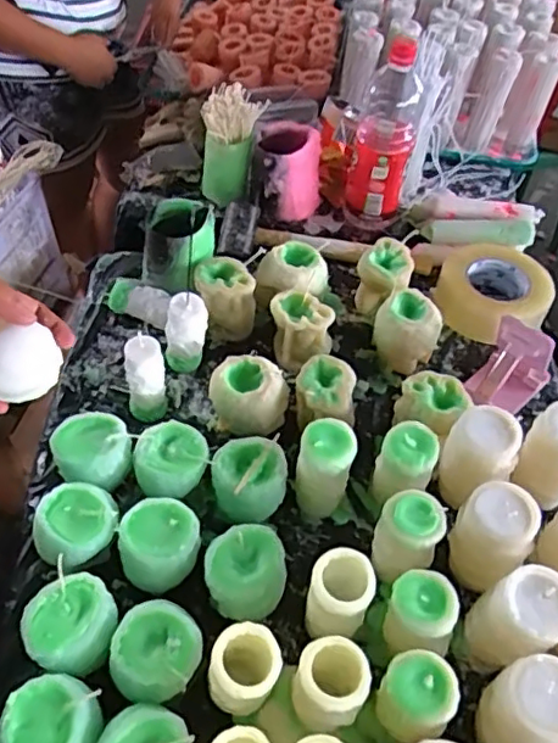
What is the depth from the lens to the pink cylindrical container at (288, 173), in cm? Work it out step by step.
Opposite edges: (288, 121), (288, 223)
Real span across the line of sight ≈ 14.6 cm
Span in pixels = 223 - 121 = 102 px
Focal length ≈ 680 px
Depth = focal length * real span / span in pixels = 680 * 14.6 / 102 = 97.3 cm
